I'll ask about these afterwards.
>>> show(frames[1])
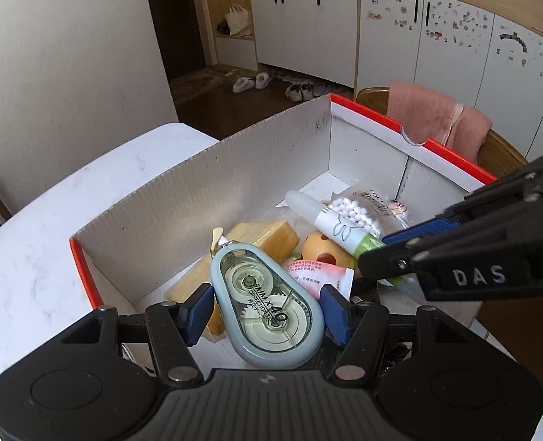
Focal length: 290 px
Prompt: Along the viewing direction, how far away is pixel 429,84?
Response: 133.0 cm

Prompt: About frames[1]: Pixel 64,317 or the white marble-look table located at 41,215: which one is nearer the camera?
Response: pixel 64,317

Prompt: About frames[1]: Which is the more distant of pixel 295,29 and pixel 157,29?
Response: pixel 157,29

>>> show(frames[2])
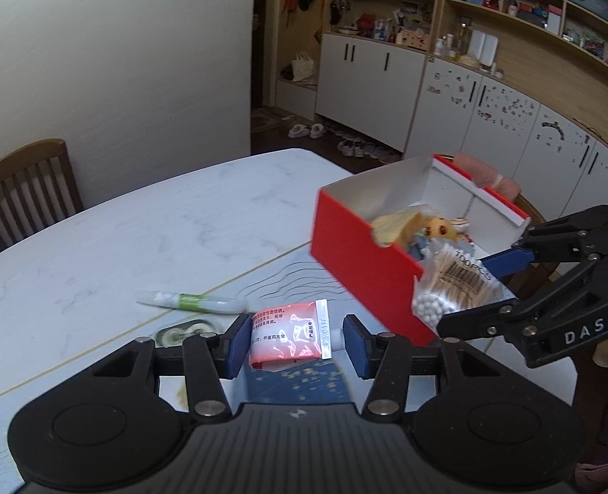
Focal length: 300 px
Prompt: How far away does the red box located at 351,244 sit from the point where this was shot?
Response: 33.4 cm

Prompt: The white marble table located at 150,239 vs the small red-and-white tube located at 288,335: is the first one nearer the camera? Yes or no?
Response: no

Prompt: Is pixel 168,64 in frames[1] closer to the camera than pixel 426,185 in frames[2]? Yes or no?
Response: no

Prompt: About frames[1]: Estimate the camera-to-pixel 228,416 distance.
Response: 4.6 cm

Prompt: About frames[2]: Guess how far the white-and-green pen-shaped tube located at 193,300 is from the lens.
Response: 31.9 cm

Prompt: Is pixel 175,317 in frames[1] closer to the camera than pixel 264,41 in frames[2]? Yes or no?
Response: yes

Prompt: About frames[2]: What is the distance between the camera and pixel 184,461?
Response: 4.1 cm

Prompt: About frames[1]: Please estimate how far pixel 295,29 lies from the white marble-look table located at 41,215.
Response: 205.9 cm

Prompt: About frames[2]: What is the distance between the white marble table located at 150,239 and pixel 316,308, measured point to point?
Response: 36.3 cm

